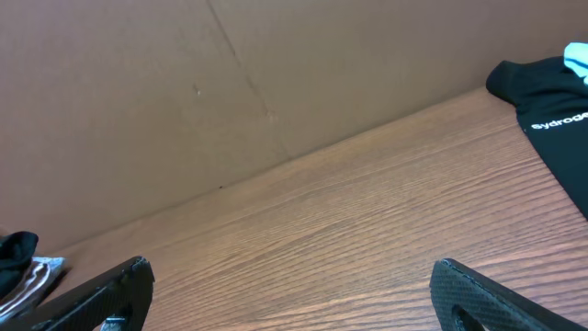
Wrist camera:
please estimate depth for the point at (325, 152)
Give it in inches. Roughly is fine. Don't use digits.
twenty-four inches

Nearer to camera: the point at (406, 213), or the point at (357, 138)?
the point at (406, 213)

How far is the point at (261, 256) to the point at (406, 213)? Give it in inches. Roughly is fine. Don't use digits.
eight inches

Ranking the point at (571, 240) and the point at (138, 188) by distance from the camera, which comes out farther?
the point at (138, 188)

Give me the range from the camera to the point at (472, 89). Give it in inches. Roughly is fine. Don't use digits.
twenty-two inches

how far away is the point at (571, 240) from the point at (325, 152)
Give it in inches. Roughly is fine. Don't use digits.
sixteen inches

